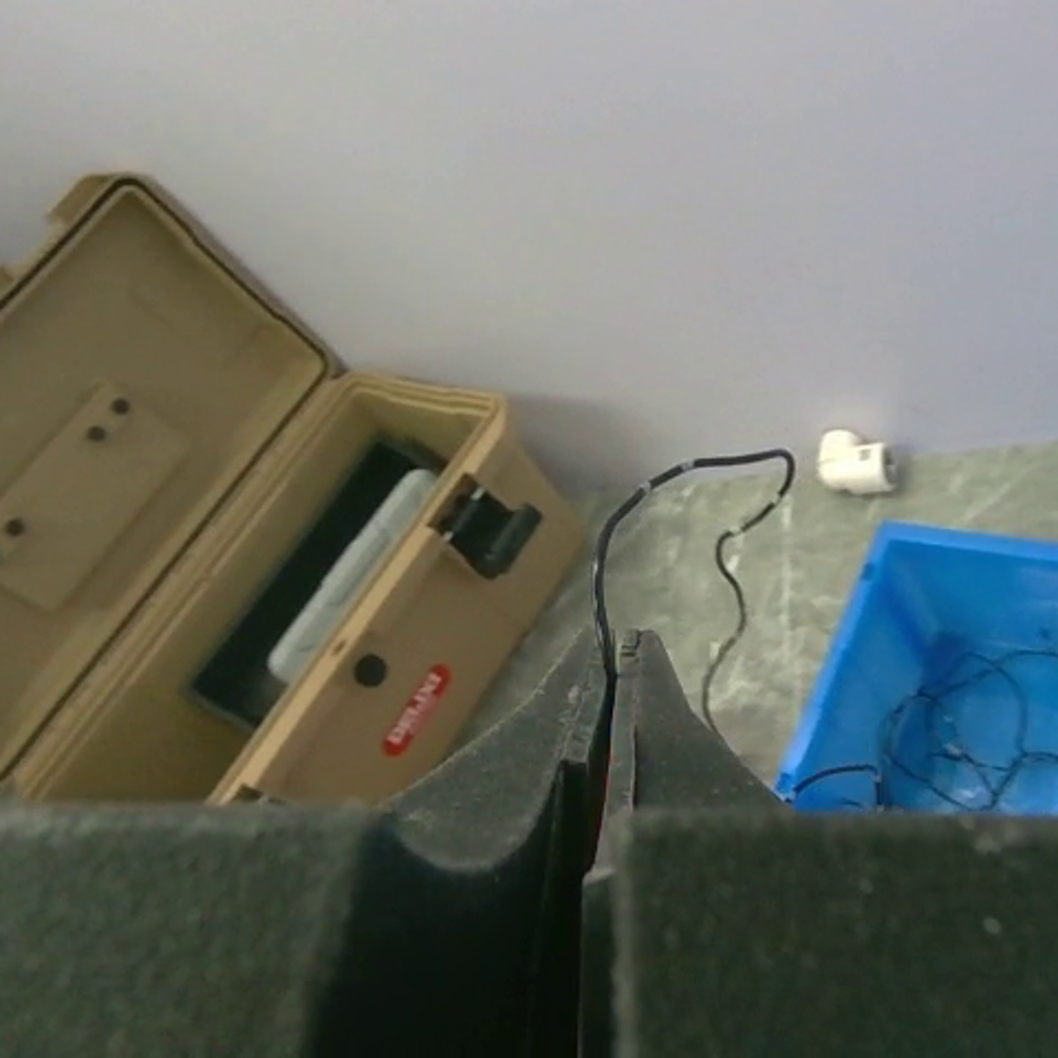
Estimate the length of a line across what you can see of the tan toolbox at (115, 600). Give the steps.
Real size ≈ 43.8 cm
Opposite edges: (5, 782), (290, 315)
Size in pixels = √((290 - 5)² + (782 - 315)²) = 547 px
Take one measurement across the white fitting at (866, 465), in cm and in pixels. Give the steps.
Real size ≈ 6.1 cm
Opposite edges: (817, 455), (895, 471)
Size in pixels = √((895 - 817)² + (471 - 455)²) = 80 px
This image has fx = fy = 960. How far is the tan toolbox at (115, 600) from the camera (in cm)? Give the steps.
Depth = focal length × real size / size in pixels = 960 × 43.8 / 547 = 76.9 cm
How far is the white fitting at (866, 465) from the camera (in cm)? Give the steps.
Depth = focal length × real size / size in pixels = 960 × 6.1 / 80 = 73.2 cm
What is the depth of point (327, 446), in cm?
84.7
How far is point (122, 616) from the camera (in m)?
0.790
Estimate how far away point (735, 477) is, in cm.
81.8
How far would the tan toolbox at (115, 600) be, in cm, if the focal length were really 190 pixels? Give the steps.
Depth = focal length × real size / size in pixels = 190 × 43.8 / 547 = 15.2 cm
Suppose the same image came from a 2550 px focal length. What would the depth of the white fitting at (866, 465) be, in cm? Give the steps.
Depth = focal length × real size / size in pixels = 2550 × 6.1 / 80 = 194.4 cm
